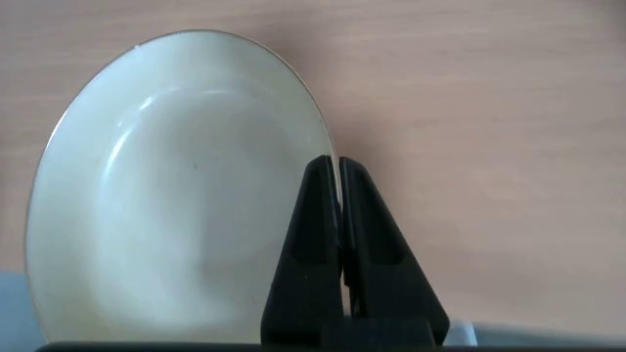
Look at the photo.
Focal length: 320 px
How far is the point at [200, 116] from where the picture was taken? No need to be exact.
From the lens, the point at [200, 116] is about 17 centimeters away.

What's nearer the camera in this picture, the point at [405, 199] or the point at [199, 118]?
Between the point at [199, 118] and the point at [405, 199], the nearer to the camera turns out to be the point at [199, 118].

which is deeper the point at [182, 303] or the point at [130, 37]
Out of the point at [182, 303] and the point at [130, 37], the one further from the camera is the point at [130, 37].

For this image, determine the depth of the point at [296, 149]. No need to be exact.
From the lens, the point at [296, 149] is about 16 centimeters away.

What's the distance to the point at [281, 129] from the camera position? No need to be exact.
In camera coordinates, the point at [281, 129] has a depth of 16 centimeters.

